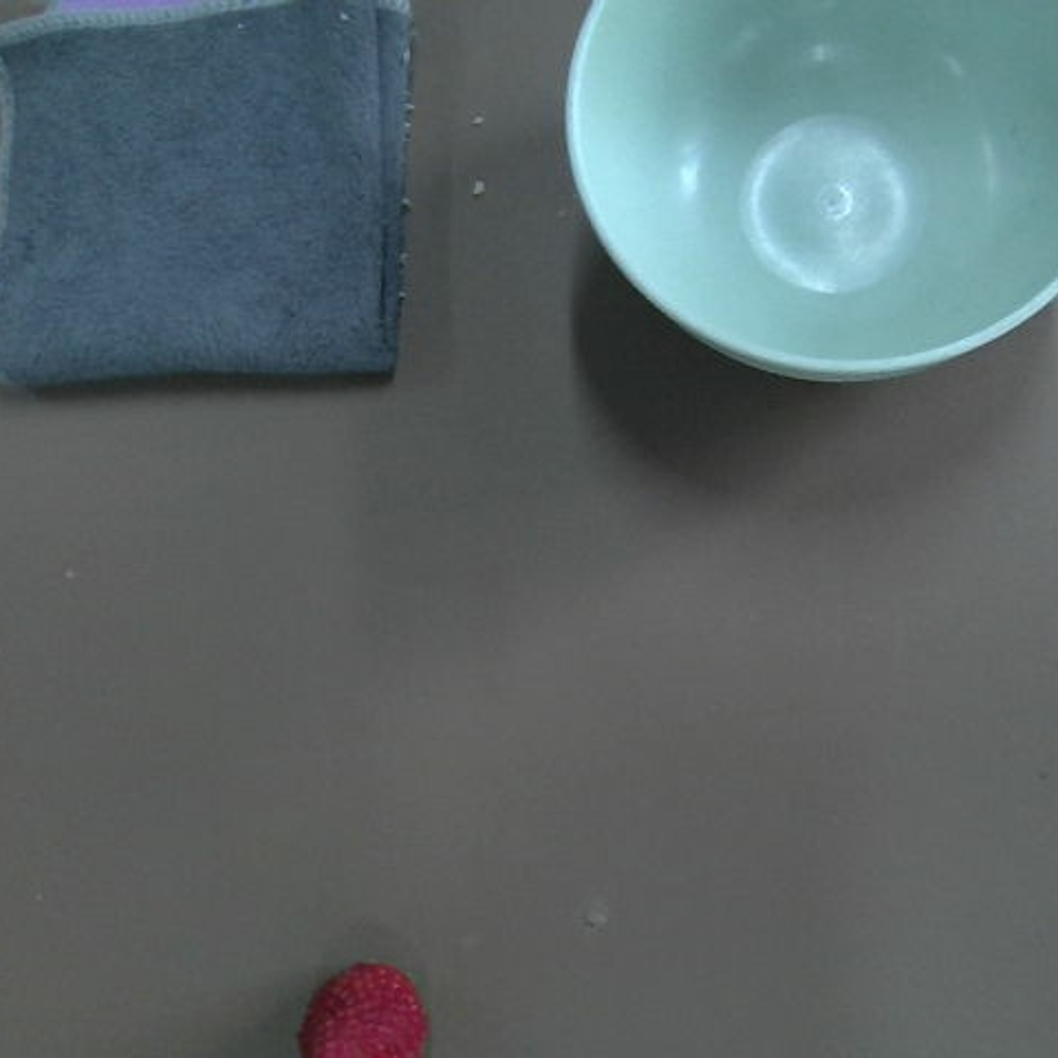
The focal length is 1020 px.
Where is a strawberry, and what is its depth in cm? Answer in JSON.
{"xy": [366, 1012], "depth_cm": 25.2}
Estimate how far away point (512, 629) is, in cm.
28.7
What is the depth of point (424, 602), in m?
0.29
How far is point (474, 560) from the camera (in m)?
0.29
